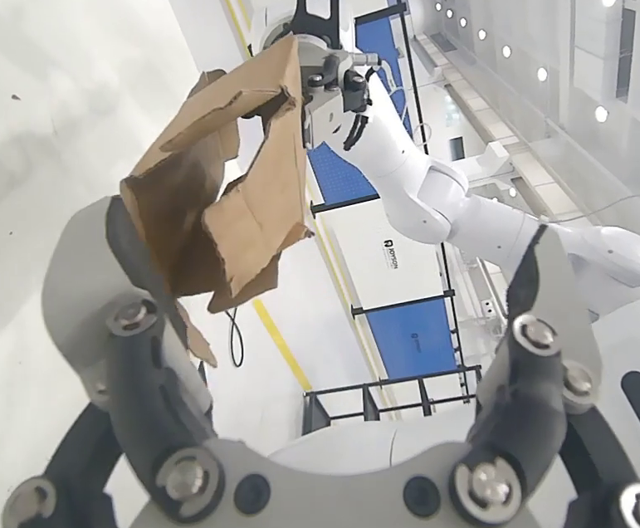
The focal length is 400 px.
* **3D distance between point 87,10 and point 271,317:** 202.8 cm
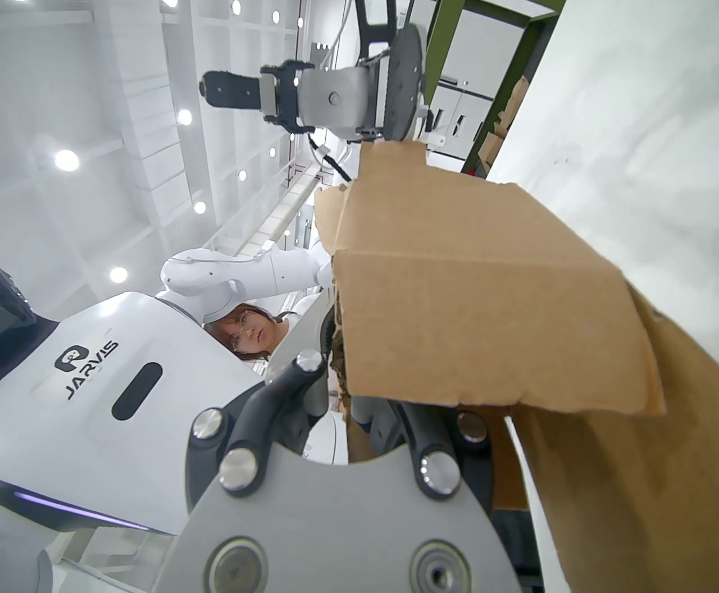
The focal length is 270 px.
* **3D distance between point 236,228 and the carton seen at 477,292:** 605.5 cm
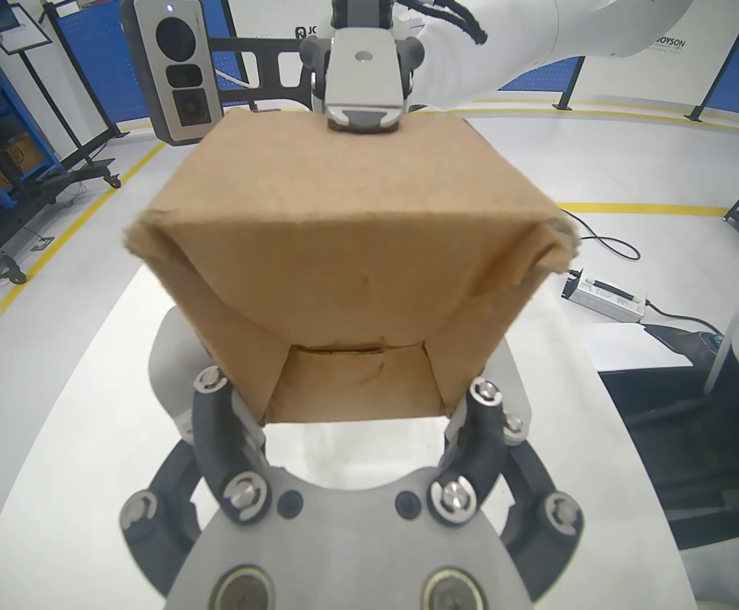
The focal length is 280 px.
* **3D distance between the grey box seen at 603,298 and point 96,264:** 231.3 cm
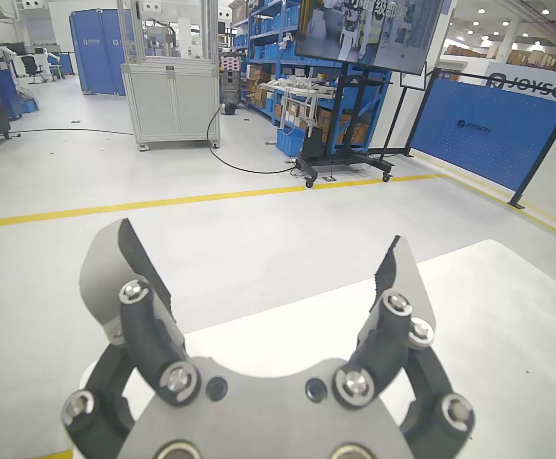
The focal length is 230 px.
* **3D distance between the pale grey floor seen at 243,233 and point 485,212:** 236.0 cm
